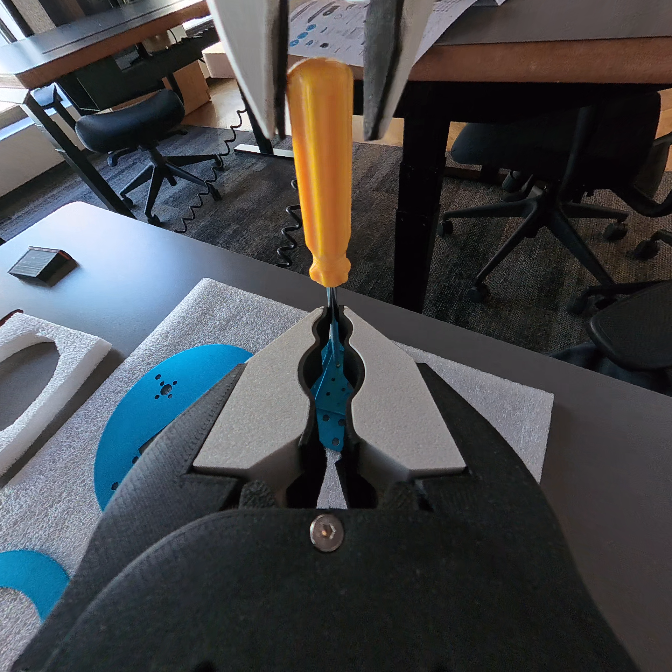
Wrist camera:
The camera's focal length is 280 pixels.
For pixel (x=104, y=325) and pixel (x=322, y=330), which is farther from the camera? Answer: pixel (x=104, y=325)
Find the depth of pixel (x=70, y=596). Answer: 4.6 cm
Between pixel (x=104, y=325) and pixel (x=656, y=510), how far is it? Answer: 38.5 cm
